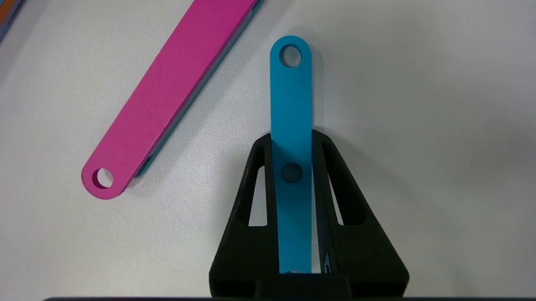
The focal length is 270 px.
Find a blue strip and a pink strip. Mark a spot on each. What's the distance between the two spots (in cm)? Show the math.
Blue strip: at (291, 80), depth ≈ 11.6 cm
Pink strip: at (212, 19), depth ≈ 10.9 cm
Offset across the image ≈ 3.9 cm
Depth offset = 11.6 - 10.9 = 0.7 cm
Distance = √(offset across the image² + depth offset²) = √(3.9² + 0.7²) = 4.0 cm
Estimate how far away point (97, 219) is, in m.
0.132
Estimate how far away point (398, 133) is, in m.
0.127
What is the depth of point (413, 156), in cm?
12.9
